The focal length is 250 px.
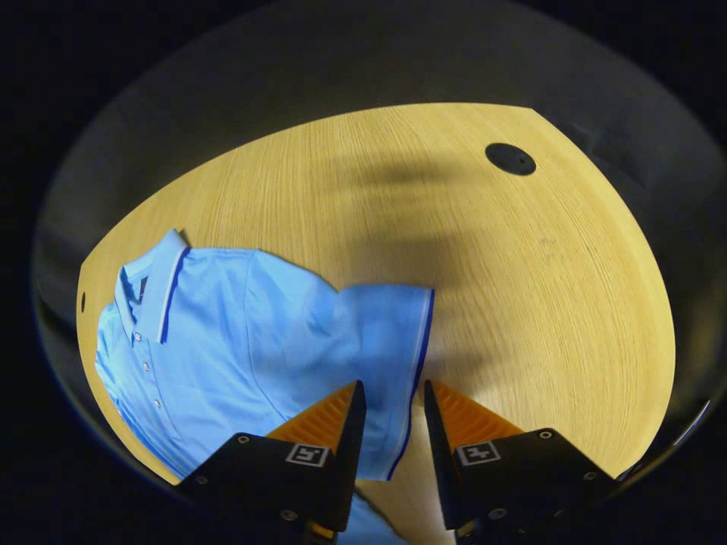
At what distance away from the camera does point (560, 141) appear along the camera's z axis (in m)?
0.18

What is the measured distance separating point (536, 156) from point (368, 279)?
0.738 feet

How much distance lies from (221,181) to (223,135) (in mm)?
74

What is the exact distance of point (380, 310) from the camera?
14.7 cm

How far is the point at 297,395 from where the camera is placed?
136mm

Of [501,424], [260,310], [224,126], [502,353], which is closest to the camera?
[501,424]

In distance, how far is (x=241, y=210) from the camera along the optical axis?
0.655 feet

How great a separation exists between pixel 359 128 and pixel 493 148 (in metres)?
0.14

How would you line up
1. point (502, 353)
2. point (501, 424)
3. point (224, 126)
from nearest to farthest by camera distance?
point (501, 424) < point (502, 353) < point (224, 126)

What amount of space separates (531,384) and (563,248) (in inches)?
4.71

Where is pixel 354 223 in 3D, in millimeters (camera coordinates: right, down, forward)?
(-7, -41, 175)

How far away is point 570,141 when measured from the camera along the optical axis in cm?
17.8

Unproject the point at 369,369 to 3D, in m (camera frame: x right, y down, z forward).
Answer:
(0.003, 0.067, 0.138)

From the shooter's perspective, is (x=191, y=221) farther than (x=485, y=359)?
Yes

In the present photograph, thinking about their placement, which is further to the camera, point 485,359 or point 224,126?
point 224,126

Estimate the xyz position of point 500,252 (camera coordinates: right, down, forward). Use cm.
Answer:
(9.5, -1.7, 15.0)

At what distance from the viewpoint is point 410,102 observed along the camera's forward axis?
0.741ft

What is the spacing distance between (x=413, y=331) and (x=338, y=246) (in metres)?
0.08

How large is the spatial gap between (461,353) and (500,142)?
231 mm

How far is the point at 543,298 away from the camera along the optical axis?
5.25 inches

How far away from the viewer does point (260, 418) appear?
131mm

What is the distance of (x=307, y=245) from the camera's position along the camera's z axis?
174mm

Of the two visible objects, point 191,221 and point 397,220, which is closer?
point 397,220
